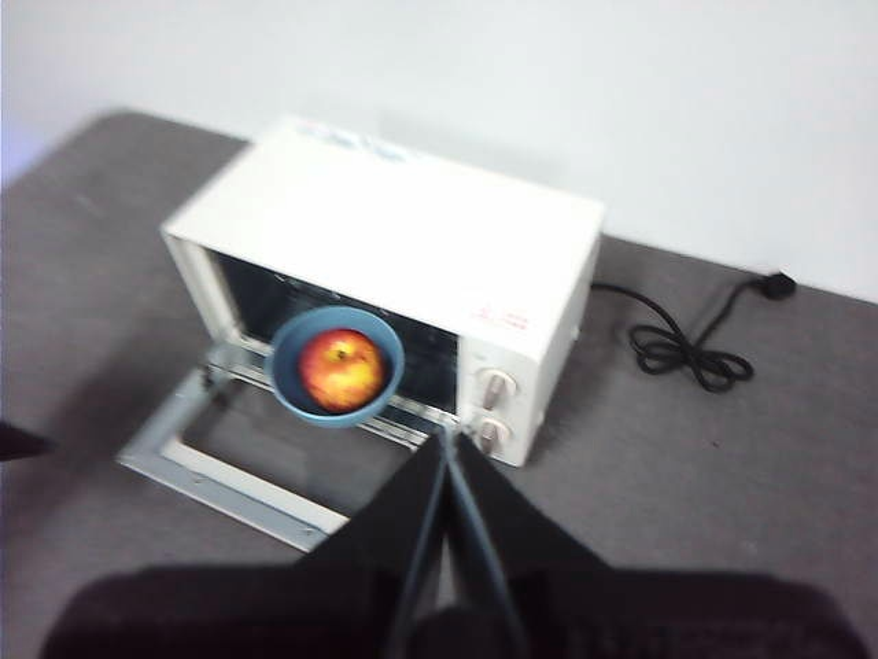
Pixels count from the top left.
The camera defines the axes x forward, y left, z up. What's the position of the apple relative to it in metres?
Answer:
[0.546, 0.098, -0.032]
